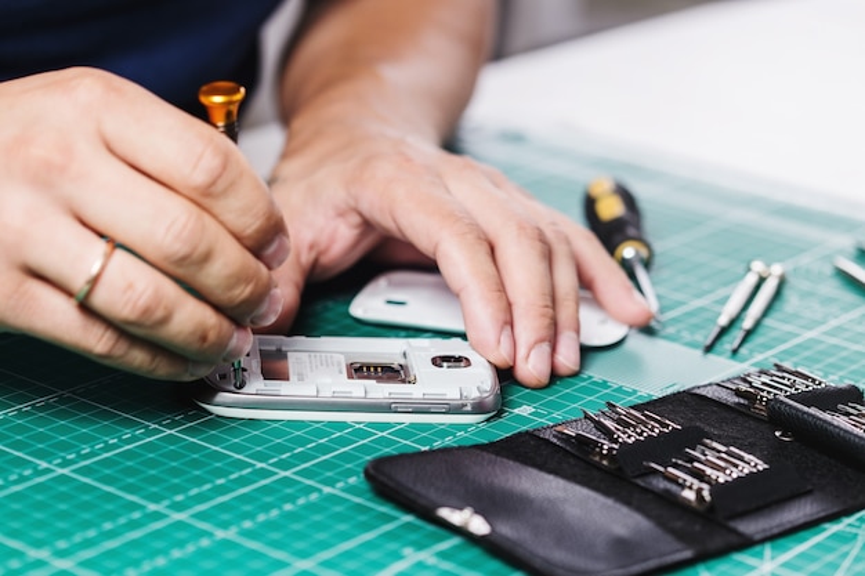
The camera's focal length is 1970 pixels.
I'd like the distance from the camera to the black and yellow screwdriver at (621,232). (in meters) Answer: 0.861 m
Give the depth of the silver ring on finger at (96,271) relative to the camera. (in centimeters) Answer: 62.4 cm
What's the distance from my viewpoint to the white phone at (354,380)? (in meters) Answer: 0.702 m
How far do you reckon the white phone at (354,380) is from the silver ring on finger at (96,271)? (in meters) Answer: 0.117 m
